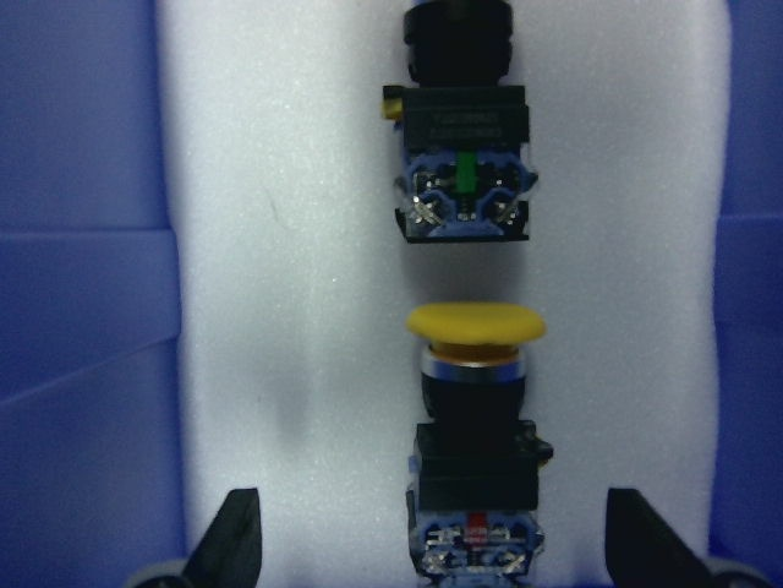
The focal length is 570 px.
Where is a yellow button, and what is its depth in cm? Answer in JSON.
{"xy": [453, 324], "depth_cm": 15.9}
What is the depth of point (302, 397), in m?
0.18
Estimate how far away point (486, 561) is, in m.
0.16
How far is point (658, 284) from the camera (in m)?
0.18
